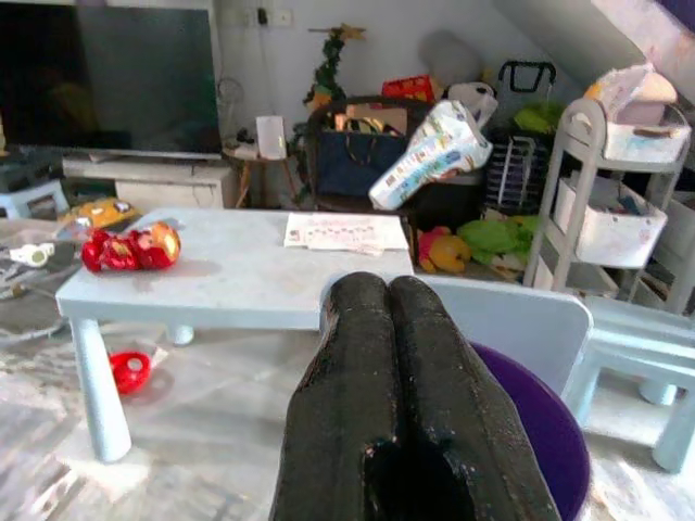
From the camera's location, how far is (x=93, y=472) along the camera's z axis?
101.8cm

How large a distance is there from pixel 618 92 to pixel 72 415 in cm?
172.6

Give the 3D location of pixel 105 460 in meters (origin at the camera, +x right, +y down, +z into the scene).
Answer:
(-0.575, 0.478, 1.042)

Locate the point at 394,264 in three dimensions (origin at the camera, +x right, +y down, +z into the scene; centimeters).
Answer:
(10.5, 1.0, 100.5)

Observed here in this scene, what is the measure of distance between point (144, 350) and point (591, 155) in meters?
1.46

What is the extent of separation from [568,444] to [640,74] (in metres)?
1.11

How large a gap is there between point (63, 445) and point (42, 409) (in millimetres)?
157

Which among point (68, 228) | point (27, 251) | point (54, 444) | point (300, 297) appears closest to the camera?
point (300, 297)

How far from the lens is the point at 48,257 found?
1.36 metres

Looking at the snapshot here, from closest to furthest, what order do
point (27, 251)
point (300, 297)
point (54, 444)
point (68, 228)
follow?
point (300, 297) → point (54, 444) → point (27, 251) → point (68, 228)

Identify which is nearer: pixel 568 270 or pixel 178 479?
pixel 178 479

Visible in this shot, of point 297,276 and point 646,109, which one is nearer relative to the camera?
point 297,276

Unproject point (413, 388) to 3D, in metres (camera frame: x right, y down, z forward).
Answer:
(0.009, 0.018, 0.062)

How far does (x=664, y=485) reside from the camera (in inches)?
40.69

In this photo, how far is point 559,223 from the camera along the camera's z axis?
1.43 meters

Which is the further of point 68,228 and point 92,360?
point 68,228

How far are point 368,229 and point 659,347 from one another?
0.76 m

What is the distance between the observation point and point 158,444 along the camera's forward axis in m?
1.08

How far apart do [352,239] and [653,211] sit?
89.2 centimetres

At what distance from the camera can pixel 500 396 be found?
6.4 cm

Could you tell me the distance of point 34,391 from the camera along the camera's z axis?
1226 mm

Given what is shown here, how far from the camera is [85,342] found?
0.90 meters

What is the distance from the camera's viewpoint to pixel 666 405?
124.1cm
